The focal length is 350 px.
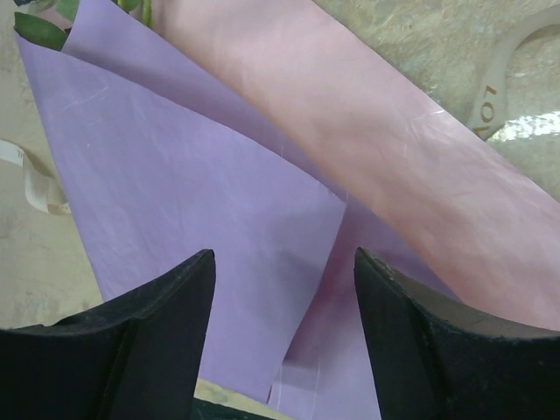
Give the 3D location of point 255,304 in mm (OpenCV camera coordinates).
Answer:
(-17, 48, 187)

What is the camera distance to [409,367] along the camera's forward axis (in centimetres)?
8.4

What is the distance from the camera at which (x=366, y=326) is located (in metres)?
0.13

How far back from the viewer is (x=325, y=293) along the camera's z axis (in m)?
0.20

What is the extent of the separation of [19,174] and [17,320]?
20.6 cm

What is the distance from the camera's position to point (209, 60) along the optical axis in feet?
0.90

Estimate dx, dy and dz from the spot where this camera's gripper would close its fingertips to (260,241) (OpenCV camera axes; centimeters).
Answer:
(-1.2, -0.5, 2.8)

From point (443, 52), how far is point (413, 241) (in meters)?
0.11

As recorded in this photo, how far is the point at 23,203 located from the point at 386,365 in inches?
20.28

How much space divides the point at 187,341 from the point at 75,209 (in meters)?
0.24

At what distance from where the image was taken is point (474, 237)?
0.616 feet

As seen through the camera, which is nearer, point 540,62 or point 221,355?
point 540,62

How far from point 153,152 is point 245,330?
13.3 cm

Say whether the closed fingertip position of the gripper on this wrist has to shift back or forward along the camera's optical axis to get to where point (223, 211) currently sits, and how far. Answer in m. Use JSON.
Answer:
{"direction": "forward", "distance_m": 0.047}

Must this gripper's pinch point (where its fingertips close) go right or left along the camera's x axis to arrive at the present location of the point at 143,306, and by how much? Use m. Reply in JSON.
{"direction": "left", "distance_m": 0.034}

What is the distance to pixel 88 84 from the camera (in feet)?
0.86

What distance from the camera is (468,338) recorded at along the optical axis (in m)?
0.06

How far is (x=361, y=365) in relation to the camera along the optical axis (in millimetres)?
188

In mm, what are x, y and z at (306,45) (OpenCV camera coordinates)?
(13, -115, 231)

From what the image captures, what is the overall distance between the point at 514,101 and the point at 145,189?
23.7 cm

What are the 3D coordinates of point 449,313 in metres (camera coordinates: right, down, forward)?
(0.037, 0.022, 0.078)

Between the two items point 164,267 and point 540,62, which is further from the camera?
point 164,267

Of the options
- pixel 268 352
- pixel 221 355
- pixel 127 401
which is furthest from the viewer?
pixel 221 355

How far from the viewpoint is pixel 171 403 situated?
0.09 meters

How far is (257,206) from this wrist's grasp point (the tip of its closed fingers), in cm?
3.7

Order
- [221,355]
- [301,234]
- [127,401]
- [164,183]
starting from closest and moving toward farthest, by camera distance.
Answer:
[127,401], [301,234], [221,355], [164,183]

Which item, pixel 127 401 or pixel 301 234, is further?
pixel 301 234
